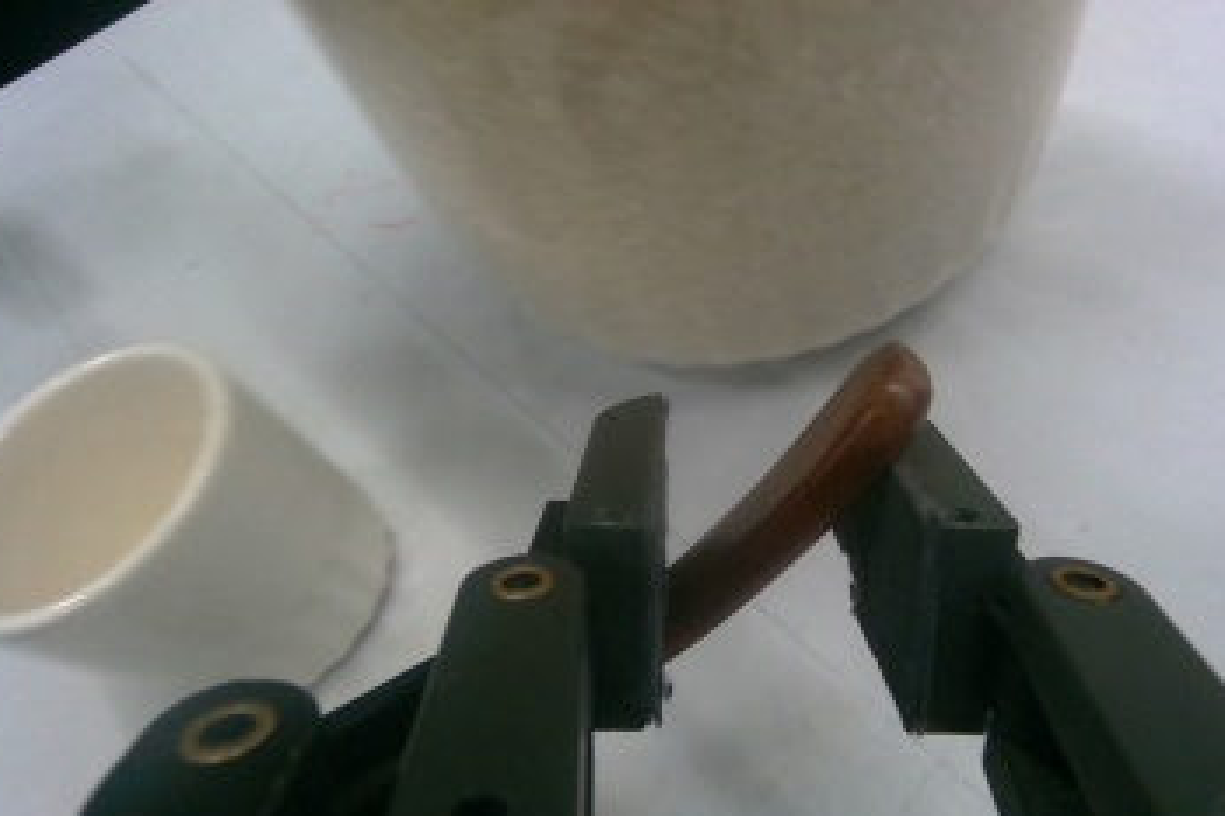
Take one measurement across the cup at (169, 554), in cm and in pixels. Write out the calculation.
Physical size ~ 6.9 cm
Edge pixels: (169, 348), (169, 681)
Size in the image = 681 - 348 = 333 px
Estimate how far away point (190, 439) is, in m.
0.18
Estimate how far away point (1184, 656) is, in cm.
6.1
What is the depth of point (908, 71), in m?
0.13
